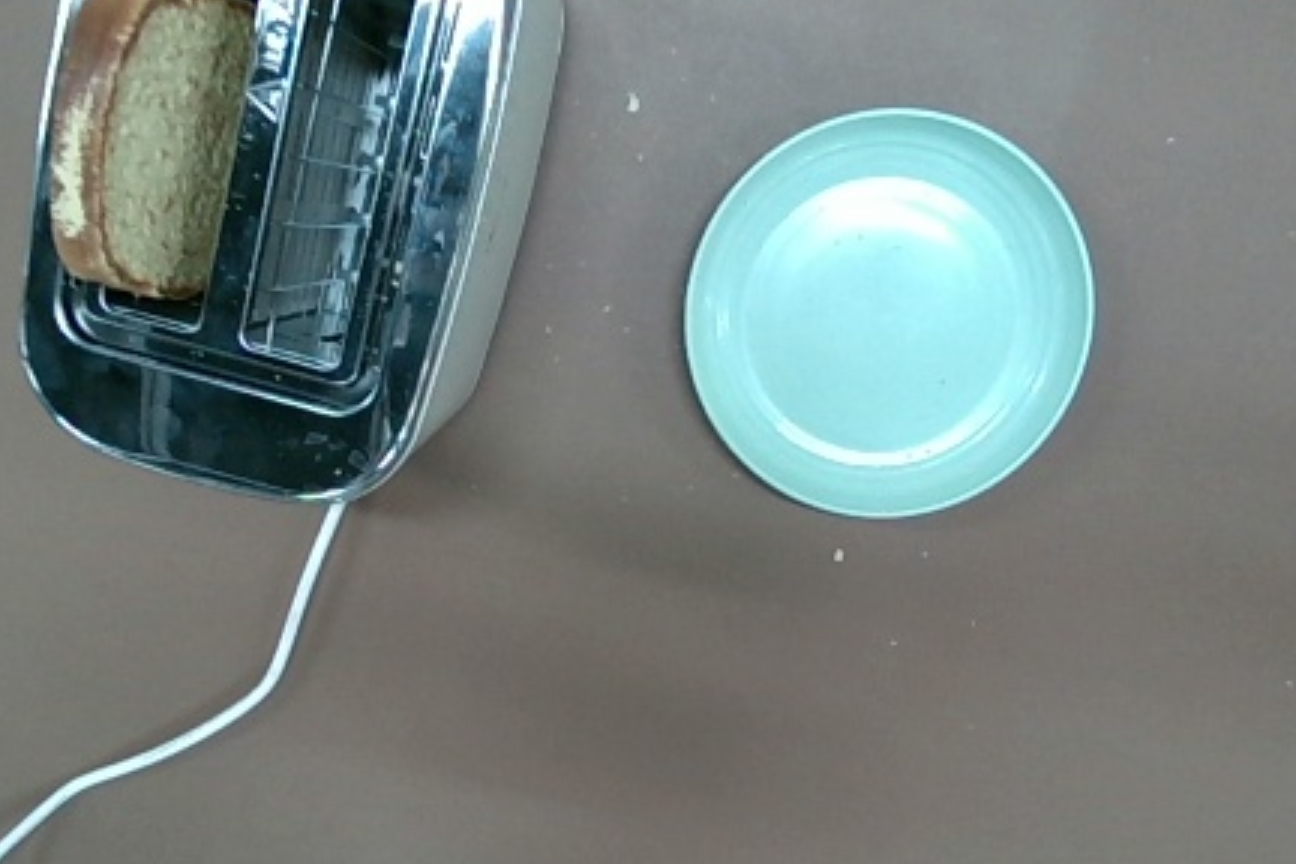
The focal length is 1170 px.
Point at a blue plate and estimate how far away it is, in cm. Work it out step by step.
Position in the image: (892, 286)
Edges: (742, 460), (1037, 165)
Apparent size = √((1037 − 742)² + (460 − 165)²) = 417 px
Actual size ≈ 19.9 cm
Distance = focal length × actual size ÷ apparent size = 1170 × 19.9 ÷ 417 = 55.8 cm
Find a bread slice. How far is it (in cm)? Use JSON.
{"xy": [145, 112], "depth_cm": 37.2}
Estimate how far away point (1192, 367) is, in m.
0.590
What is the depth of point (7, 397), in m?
0.608
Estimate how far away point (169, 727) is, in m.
0.650
